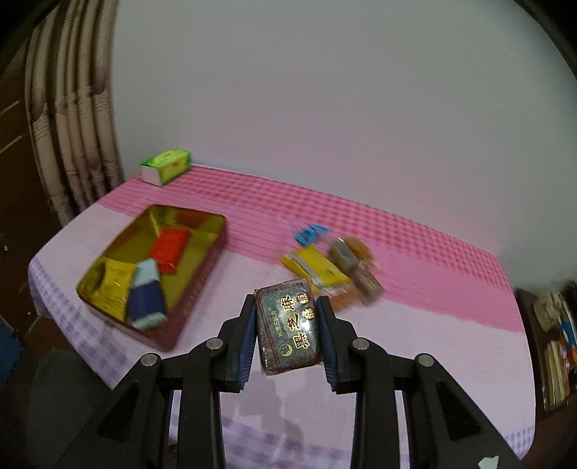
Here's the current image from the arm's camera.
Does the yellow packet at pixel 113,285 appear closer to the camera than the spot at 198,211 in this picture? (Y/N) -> Y
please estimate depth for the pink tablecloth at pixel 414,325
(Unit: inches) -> 11.6 inches
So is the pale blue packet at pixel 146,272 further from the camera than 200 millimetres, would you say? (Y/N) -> Y
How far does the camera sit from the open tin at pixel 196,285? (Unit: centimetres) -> 28.1 centimetres
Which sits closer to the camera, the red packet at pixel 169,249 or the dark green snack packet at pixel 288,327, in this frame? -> The dark green snack packet
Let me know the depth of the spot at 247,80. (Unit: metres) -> 0.443 metres
